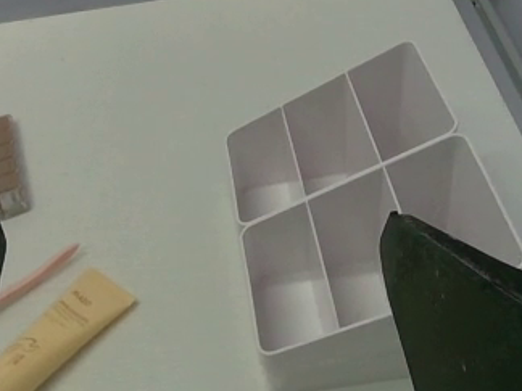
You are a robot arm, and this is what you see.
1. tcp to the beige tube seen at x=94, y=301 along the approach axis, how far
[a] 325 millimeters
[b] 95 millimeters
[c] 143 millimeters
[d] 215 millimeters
c
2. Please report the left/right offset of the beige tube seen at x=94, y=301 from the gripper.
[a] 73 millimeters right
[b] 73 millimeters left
b
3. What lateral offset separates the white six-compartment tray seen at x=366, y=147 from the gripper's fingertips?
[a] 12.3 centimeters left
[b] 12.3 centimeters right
b
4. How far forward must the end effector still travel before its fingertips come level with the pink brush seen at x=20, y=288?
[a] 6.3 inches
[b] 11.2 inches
a
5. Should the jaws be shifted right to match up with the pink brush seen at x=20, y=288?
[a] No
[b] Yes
a
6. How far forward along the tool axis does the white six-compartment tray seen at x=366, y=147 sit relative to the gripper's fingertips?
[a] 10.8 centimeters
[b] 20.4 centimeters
b
